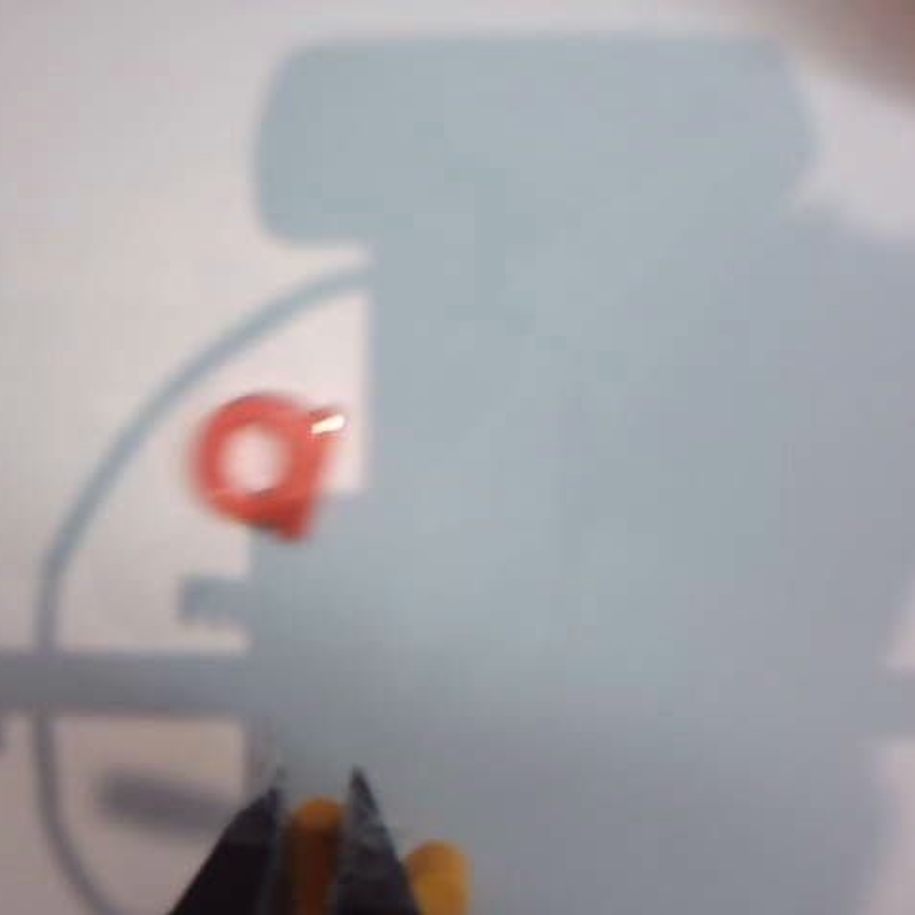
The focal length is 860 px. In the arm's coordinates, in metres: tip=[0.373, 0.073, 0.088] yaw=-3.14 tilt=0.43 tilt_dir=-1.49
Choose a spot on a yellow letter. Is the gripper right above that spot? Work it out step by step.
Yellow letter: at (317, 839)
Spot straight below the gripper: (357, 633)
Error right in the image ≈ 0.000 m
Error up in the image ≈ -0.006 m
Image right, in the arm's axes = (cos(yaw), sin(yaw)) = (cos(-3.14), sin(-3.14)) = (-1.000, -0.002)
Image up, in the arm's axes = (-sin(yaw), cos(yaw)) = (0.002, -1.000)
Move = error right × image right + error up × image up = 0.000 × (-1.000, -0.002) + (-0.006) × (0.002, -1.000) = (0.000, 0.006) m
Goal = tip + move = (0.373, 0.073) + (0.000, 0.006) = (0.373, 0.079) m
Distance to move = √(0.000² + 0.006²) = 0.006 m
Lined up (within 0.02 m)? 0.006 < 0.02, so yes
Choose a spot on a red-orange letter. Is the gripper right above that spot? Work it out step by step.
Red-orange letter: at (265, 464)
Spot straight below the gripper: (357, 633)
Error right in the image ≈ -0.016 m
Error up in the image ≈ 0.029 m
Image right, in the arm's axes = (cos(yaw), sin(yaw)) = (cos(-3.14), sin(-3.14)) = (-1.000, -0.002)
Image up, in the arm's axes = (-sin(yaw), cos(yaw)) = (0.002, -1.000)
Move = error right × image right + error up × image up = -0.016 × (-1.000, -0.002) + 0.029 × (0.002, -1.000) = (0.016, -0.029) m
Goal = tip + move = (0.373, 0.073) + (0.016, -0.029) = (0.389, 0.044) m
Distance to move = √(0.016² + (-0.029)²) = 0.033 m
Lined up (within 0.02 m)? 0.033 ≥ 0.02, so no
